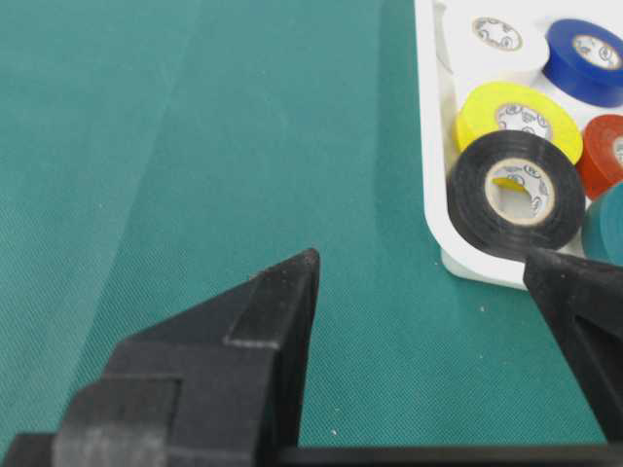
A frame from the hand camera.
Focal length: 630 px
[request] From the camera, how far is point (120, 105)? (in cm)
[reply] 34.4 centimeters
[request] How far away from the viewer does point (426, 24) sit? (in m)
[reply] 0.375 meters
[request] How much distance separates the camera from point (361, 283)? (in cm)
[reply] 30.9 centimeters
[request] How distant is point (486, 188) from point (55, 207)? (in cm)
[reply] 21.2 centimeters
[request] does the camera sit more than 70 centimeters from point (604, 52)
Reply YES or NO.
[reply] NO
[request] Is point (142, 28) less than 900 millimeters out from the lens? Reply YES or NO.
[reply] YES
